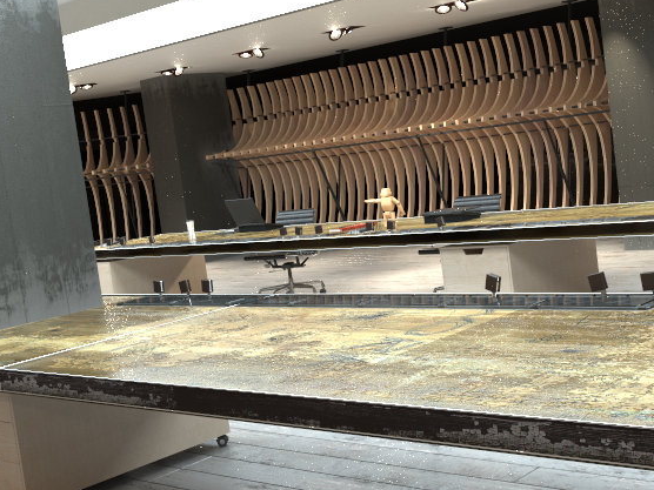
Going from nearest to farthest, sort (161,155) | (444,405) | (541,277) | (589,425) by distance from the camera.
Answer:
(589,425)
(444,405)
(541,277)
(161,155)

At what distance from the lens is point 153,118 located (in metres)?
15.4

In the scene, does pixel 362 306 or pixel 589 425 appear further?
pixel 362 306

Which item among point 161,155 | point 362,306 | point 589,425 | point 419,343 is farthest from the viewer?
point 161,155

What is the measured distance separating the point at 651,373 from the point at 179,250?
7.27 metres

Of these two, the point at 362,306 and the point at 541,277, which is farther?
the point at 541,277

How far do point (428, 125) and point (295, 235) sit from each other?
16.2ft

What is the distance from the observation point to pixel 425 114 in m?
13.4

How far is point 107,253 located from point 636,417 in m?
8.71

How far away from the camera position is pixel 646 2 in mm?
9950

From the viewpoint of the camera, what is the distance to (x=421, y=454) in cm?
464

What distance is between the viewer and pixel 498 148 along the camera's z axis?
12.9m

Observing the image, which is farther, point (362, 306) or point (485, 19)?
point (485, 19)

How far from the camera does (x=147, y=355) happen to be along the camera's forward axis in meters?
3.78

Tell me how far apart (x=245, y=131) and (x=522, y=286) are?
9.55m

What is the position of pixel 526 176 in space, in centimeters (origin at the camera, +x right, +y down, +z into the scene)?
(244, -84, 1270)

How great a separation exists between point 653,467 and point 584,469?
6.95 ft

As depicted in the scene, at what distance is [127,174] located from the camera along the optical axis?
53.0 feet

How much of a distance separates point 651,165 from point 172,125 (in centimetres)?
739

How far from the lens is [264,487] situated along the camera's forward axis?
448 centimetres

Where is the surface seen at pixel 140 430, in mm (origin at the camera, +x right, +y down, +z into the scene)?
(-859, 857, 4838)

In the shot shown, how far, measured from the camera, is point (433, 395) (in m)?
2.63

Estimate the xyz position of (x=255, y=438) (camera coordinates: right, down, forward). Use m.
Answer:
(-0.36, 0.98, 5.27)
